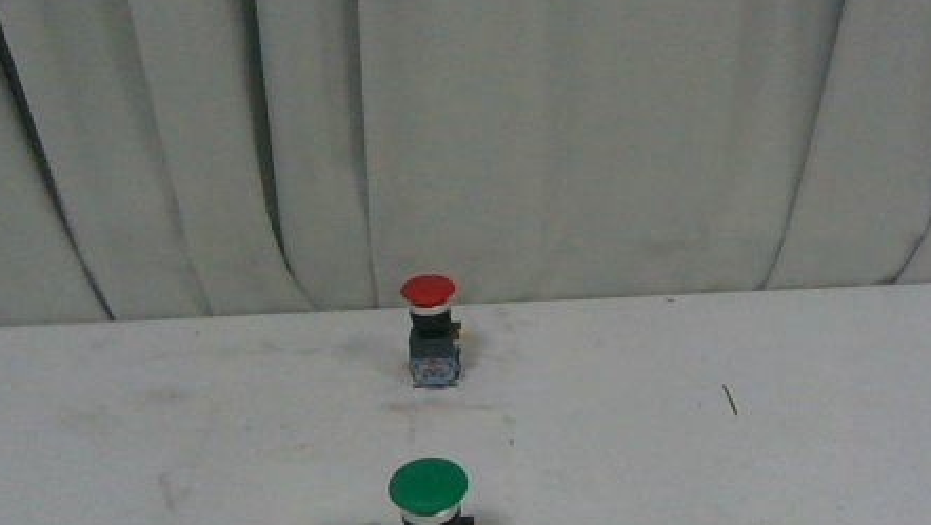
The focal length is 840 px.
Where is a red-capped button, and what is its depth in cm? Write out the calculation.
Position in the image: (428, 289)
Edges: (401, 290), (453, 290)
Apparent span = 453 - 401 = 52 px
Real span ≈ 3.7 cm
Depth = focal length · real span / apparent span = 840 · 3.7 / 52 = 59.8 cm
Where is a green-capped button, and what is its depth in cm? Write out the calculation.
Position in the image: (428, 485)
Edges: (388, 487), (466, 487)
Apparent span = 466 - 388 = 78 px
Real span ≈ 3.8 cm
Depth = focal length · real span / apparent span = 840 · 3.8 / 78 = 40.9 cm
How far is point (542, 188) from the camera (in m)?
0.66
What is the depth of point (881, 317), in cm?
68.1
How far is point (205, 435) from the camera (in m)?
0.57
